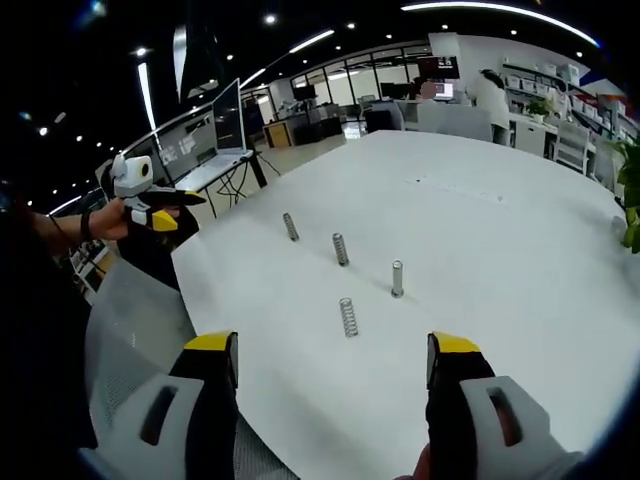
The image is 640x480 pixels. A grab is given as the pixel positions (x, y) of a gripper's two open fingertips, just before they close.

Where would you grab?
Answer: [[330, 256], [350, 245]]

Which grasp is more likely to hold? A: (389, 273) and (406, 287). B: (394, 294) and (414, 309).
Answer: A

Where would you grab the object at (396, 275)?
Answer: [[385, 277], [410, 283]]

